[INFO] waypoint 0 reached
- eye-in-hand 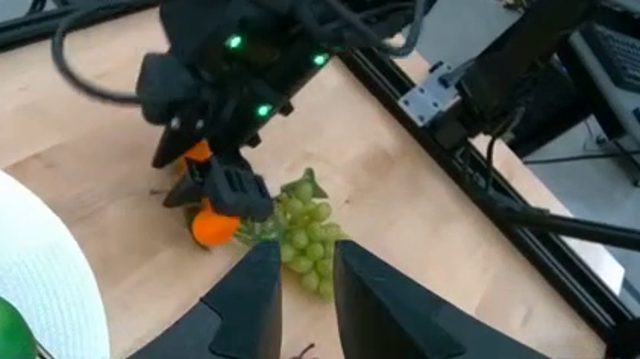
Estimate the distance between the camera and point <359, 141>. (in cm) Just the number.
67
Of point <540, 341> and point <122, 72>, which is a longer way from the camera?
point <540, 341>
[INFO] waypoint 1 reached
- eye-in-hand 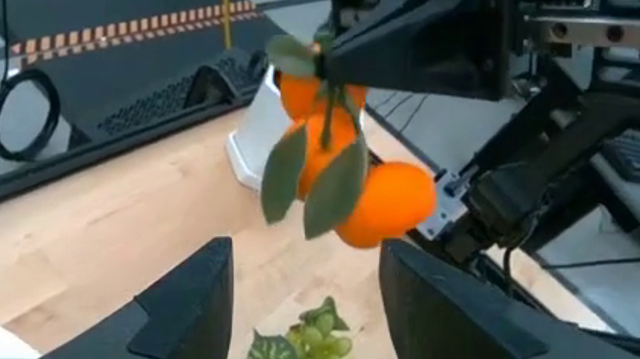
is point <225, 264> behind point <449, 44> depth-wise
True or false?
False.
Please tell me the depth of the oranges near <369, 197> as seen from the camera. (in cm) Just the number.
20
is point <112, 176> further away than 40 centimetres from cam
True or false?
True.
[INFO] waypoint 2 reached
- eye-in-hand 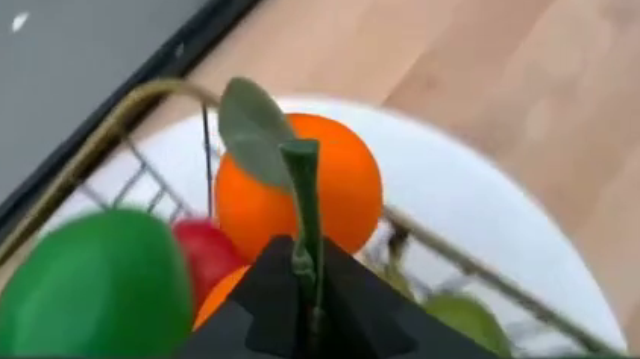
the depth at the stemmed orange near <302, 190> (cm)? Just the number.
9
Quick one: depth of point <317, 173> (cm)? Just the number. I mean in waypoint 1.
21
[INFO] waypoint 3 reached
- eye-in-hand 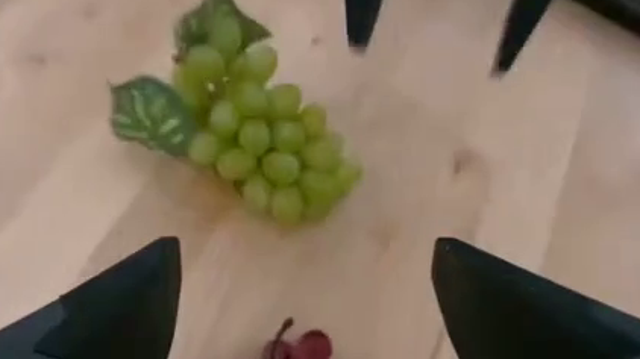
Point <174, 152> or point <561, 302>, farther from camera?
point <174, 152>
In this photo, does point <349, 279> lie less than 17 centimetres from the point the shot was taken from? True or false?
False.
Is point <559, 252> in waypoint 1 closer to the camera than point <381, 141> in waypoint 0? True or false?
False.
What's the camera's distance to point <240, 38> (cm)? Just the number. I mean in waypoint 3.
26
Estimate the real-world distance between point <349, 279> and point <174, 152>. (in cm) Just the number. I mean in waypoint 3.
12
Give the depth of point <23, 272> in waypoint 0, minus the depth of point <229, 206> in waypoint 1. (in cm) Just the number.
-23
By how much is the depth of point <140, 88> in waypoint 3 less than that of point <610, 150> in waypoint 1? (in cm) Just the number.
85
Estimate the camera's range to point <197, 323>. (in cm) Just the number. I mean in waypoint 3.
25
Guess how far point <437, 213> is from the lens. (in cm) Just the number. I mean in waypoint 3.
32
